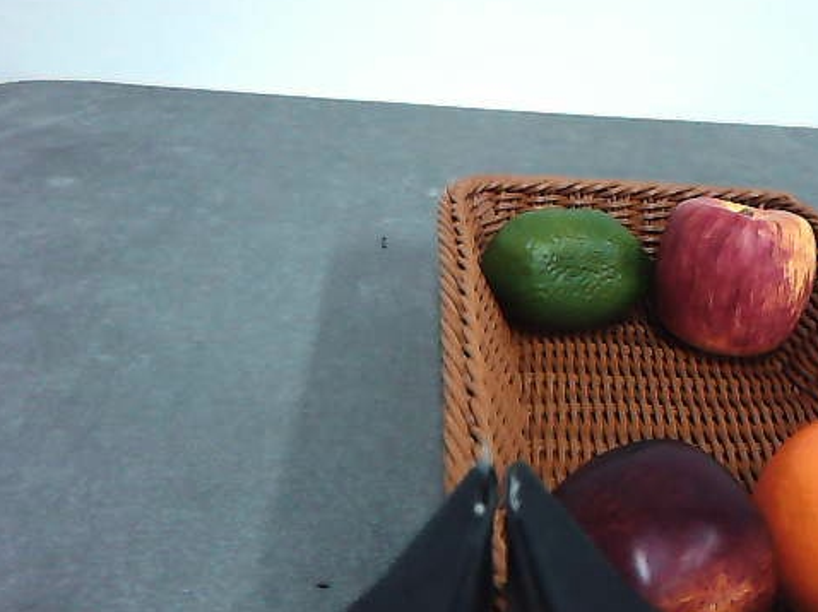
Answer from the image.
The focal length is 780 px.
To correct an aim that landed on the green fruit seen at x=562, y=267 when the red apple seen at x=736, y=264 was the target, which way in the image should it move, left or right? -> right
Suppose a camera move to centre the red apple is too large. Which side of centre will the red apple end up on, left or right? -> left
Is the green fruit seen at x=562, y=267 lost if only the right half of the frame is kept? -> no
